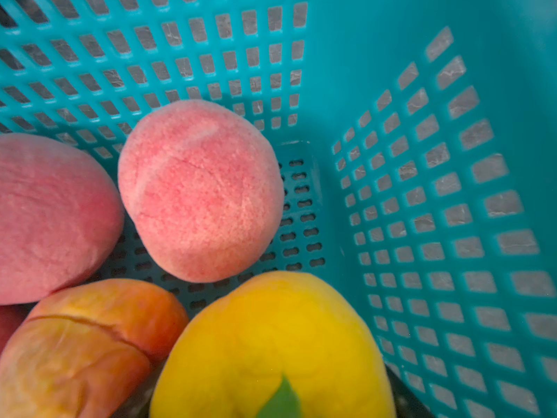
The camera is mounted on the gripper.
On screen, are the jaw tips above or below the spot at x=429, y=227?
below

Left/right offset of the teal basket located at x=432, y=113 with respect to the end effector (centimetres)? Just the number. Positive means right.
+5.8

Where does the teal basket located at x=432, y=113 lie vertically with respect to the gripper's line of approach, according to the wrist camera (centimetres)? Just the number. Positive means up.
+7.8

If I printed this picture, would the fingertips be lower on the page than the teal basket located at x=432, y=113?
yes

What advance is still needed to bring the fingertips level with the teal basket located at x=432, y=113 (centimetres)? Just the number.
2.8

